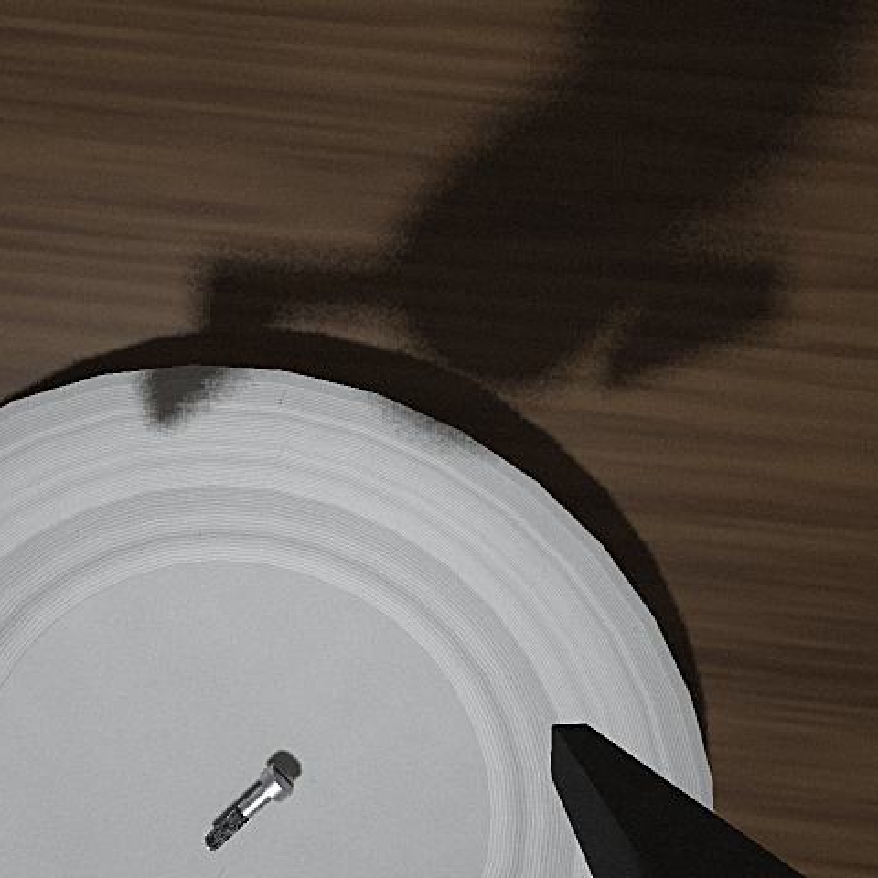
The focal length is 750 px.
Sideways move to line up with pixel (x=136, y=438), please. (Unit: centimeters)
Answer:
2.7 cm to the left
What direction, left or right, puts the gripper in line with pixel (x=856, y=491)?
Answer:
right
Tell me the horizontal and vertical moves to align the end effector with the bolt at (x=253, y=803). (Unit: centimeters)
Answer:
0.0 cm to the right, 7.5 cm down
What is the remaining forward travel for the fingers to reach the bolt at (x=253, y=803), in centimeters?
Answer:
approximately 10.2 cm
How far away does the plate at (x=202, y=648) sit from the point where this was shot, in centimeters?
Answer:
approximately 21.0 cm
